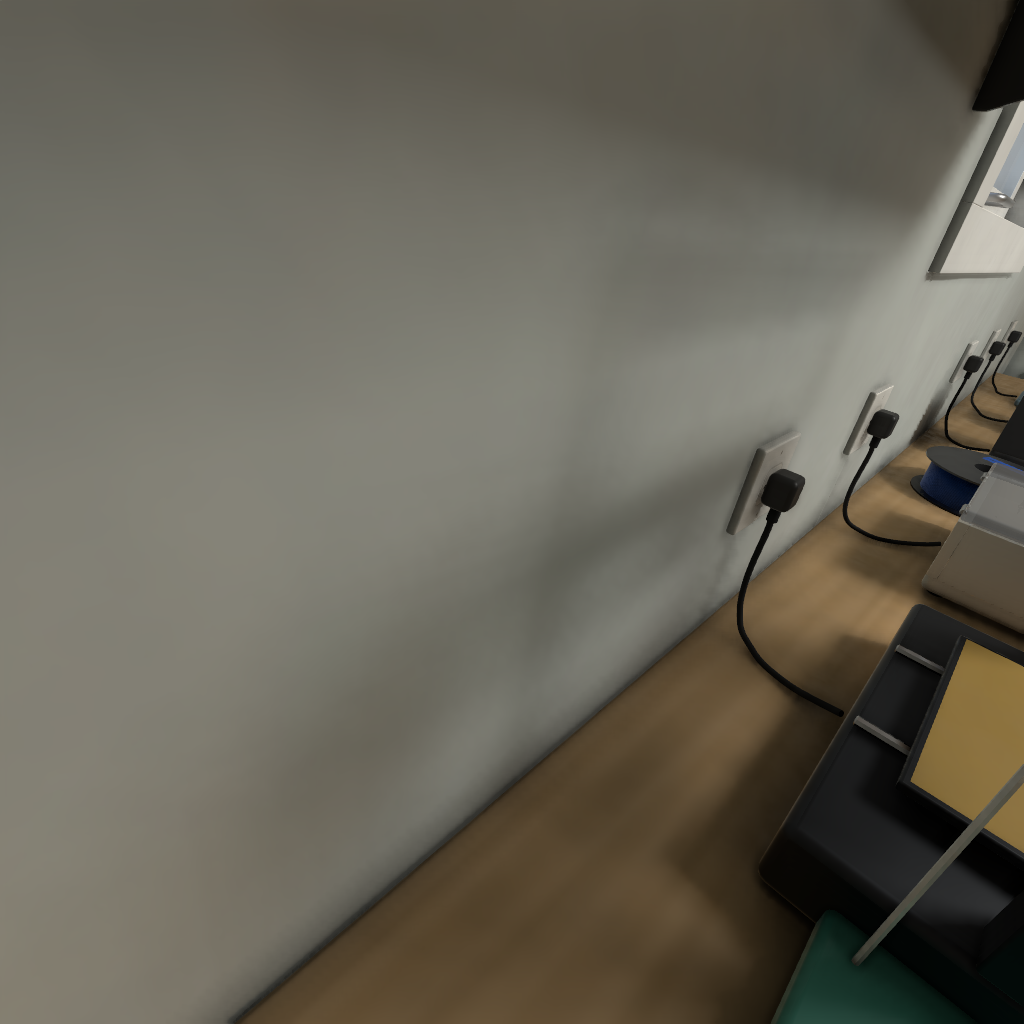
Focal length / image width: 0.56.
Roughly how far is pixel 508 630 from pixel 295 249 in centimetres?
21.9

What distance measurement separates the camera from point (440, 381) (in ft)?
0.660

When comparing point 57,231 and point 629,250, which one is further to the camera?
point 629,250

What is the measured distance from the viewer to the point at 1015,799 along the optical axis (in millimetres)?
365

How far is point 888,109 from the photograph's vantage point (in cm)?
37.7

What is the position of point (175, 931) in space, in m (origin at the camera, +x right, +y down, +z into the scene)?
(-0.130, 0.162, 0.227)

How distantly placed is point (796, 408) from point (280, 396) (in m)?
0.484

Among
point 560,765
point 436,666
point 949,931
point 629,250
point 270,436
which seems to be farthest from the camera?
point 560,765

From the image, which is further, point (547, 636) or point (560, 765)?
point (560, 765)

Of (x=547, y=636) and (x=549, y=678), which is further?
(x=549, y=678)

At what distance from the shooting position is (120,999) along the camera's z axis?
0.222 meters

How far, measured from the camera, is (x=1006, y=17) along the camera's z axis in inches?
18.40

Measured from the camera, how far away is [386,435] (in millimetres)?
194

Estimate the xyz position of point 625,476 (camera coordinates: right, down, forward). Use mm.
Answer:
(65, -20, 336)

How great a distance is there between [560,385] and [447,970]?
0.309 metres

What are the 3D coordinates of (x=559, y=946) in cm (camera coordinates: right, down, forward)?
(2.7, 24.4, 33.1)

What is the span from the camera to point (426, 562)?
9.42 inches

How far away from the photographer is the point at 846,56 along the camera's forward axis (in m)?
0.307

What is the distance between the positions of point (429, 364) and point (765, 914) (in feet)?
1.267

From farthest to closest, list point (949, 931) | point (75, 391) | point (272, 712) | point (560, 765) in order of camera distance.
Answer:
point (560, 765) > point (949, 931) > point (272, 712) > point (75, 391)

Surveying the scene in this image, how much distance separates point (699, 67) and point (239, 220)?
0.193 metres

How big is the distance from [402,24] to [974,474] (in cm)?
110.9

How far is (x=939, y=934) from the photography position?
30.8 cm
